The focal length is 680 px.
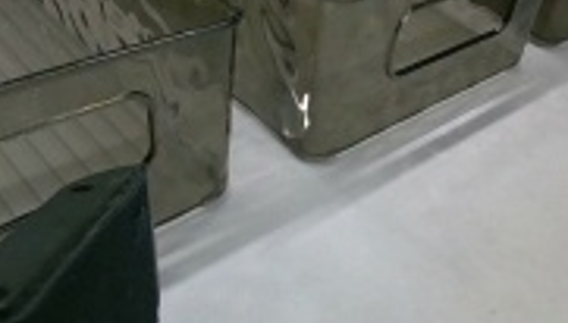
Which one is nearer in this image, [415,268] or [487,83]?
[415,268]

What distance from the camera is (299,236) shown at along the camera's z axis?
24.9 centimetres

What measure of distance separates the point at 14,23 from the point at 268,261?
18.3 cm

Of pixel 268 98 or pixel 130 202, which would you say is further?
pixel 268 98

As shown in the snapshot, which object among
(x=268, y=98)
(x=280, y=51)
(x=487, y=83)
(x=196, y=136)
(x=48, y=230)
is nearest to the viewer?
(x=48, y=230)

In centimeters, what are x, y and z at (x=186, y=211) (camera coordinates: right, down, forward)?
(-3.4, 1.8, 25.0)

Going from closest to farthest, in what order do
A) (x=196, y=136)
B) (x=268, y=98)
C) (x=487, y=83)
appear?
(x=196, y=136) < (x=268, y=98) < (x=487, y=83)

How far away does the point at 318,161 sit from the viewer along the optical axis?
0.921 ft

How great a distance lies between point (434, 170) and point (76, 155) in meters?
0.14

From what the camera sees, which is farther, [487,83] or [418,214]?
[487,83]

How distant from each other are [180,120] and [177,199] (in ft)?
0.11

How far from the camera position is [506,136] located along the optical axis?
304 millimetres

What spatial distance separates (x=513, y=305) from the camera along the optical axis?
23.1 centimetres

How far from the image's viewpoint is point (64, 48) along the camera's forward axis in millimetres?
321

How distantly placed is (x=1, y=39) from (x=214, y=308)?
17.7 cm

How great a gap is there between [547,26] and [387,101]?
139 mm

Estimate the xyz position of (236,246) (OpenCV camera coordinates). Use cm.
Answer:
(-1.6, 3.0, 24.3)

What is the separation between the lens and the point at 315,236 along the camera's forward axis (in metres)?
0.25

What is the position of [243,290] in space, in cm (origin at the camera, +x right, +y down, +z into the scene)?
(-1.3, 4.3, 22.9)

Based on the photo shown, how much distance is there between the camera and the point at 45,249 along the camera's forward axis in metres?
0.08

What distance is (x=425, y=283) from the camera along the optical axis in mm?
236

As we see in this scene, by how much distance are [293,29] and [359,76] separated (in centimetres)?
3.2

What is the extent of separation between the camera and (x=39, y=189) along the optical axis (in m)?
0.25
